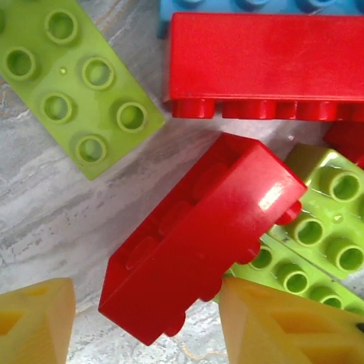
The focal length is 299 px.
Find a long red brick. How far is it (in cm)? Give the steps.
Location: (275, 64)
Edges: (273, 118), (275, 15)
Apparent size = sqrt((275 - 273)**2 + (118 - 15)**2) = 103 px
Physical size ~ 2.4 cm
Distance from the camera = focal length * physical size / apparent size = 299 * 2.4 / 103 = 7.0 cm
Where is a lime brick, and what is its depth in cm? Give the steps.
Location: (59, 84)
Edges: (22, 99), (101, 33)
Apparent size = sqrt((101 - 22)**2 + (99 - 33)**2) = 103 px
Physical size ~ 3.1 cm
Distance from the camera = focal length * physical size / apparent size = 299 * 3.1 / 103 = 9.0 cm
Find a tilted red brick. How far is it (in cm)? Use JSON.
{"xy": [199, 236], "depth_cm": 7.7}
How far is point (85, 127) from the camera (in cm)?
9.3
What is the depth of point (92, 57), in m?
0.086
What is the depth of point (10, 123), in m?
0.102
